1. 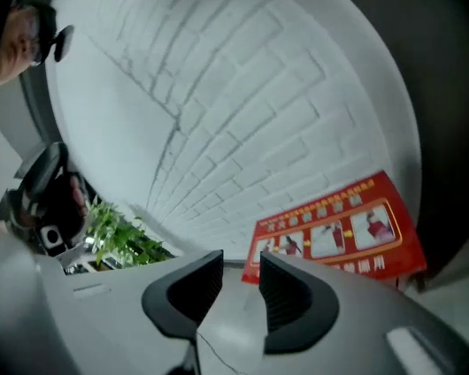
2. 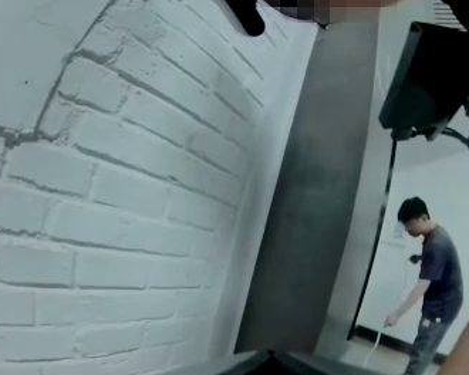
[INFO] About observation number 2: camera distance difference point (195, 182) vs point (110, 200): 4.2 in
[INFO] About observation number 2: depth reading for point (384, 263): 97.1 in
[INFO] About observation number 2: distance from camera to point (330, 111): 19.9 in
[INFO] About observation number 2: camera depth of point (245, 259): 19.0 in
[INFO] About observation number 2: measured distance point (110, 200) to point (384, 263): 130.3 in
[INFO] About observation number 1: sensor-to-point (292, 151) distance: 11.5 in
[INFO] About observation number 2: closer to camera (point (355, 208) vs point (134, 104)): Point (134, 104)
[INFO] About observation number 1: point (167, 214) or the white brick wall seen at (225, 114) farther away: Point (167, 214)
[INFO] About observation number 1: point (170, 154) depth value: 17.9 in
